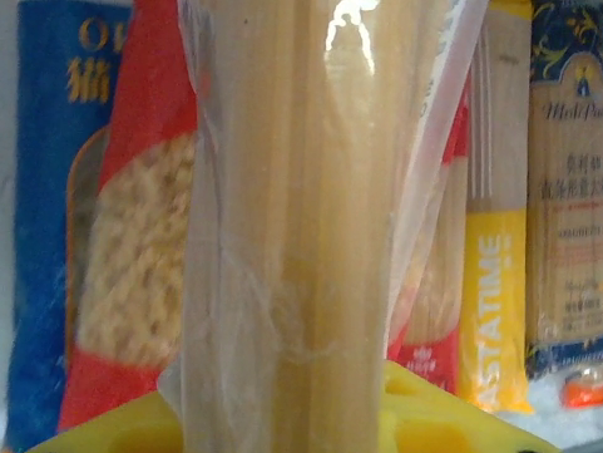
Prompt: What's the depth to the surface at x=498, y=185?
Response: 326 millimetres

Prompt: Compute the depth of the surface at x=468, y=301 in camera coordinates.
Response: 324 millimetres

Prompt: What's the depth to the surface at x=186, y=192?
Response: 182 millimetres

Prompt: Give me the depth of the surface at x=502, y=64.
Response: 321 millimetres

Prompt: depth from camera for the surface at x=282, y=15
Response: 52 millimetres

Prompt: The surface at x=423, y=300 vs the surface at x=45, y=225: is the first one nearer the camera? Reply YES or NO.
Response: NO

